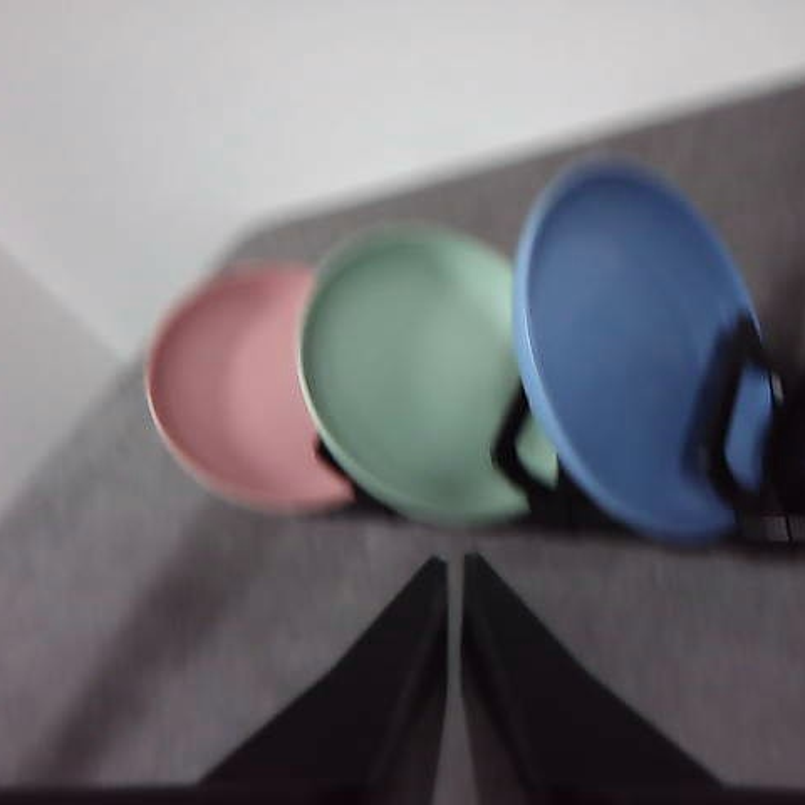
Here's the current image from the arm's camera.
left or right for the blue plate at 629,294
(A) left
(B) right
(B) right
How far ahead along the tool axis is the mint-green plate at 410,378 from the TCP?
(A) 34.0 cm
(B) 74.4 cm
(A) 34.0 cm
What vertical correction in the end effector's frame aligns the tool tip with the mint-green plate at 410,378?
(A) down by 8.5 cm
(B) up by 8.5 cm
(A) down by 8.5 cm
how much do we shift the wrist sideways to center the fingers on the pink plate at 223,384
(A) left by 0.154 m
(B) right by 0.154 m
(A) left by 0.154 m
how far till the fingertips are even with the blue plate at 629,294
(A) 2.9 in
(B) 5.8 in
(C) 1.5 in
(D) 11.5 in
(D) 11.5 in
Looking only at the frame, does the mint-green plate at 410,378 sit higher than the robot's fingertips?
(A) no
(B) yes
(B) yes
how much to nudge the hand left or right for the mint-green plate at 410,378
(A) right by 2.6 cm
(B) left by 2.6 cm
(B) left by 2.6 cm
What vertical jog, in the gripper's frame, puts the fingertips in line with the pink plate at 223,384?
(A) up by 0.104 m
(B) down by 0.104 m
(B) down by 0.104 m
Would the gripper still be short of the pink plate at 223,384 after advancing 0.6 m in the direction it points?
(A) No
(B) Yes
(A) No
